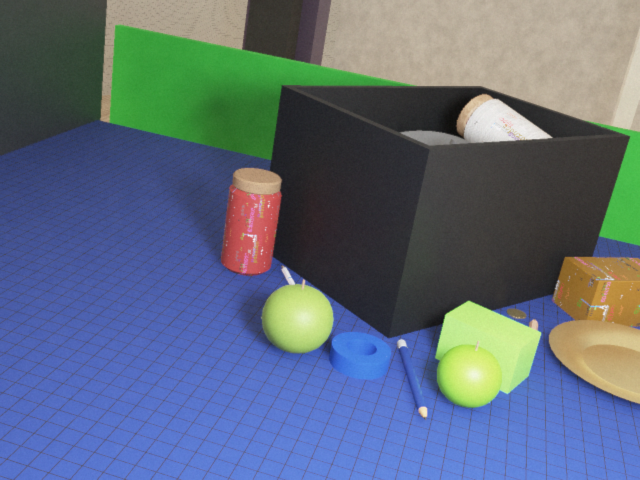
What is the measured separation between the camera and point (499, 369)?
754 mm

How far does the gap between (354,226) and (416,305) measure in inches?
4.47

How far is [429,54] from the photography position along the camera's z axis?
500.4 cm

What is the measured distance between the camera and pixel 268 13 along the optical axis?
117.53 inches

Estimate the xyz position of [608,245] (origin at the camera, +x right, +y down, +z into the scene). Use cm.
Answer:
(47.4, 0.9, 128.9)

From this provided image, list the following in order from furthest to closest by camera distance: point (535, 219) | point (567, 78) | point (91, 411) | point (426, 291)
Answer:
point (567, 78) → point (535, 219) → point (426, 291) → point (91, 411)

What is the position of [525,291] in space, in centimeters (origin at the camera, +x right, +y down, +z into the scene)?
(26.6, 6.7, 101.6)

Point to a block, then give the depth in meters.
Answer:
[493, 337], 0.801 meters

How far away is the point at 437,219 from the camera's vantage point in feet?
2.768

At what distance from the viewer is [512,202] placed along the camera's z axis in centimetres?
91.9

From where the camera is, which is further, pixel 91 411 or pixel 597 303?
pixel 597 303

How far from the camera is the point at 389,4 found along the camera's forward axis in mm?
5140

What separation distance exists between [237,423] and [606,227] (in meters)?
0.943

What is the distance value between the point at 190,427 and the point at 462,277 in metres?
0.388

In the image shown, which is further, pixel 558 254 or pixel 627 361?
pixel 558 254

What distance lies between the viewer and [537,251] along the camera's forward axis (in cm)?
99.6

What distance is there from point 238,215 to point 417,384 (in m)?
0.303

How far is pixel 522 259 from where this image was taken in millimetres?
981
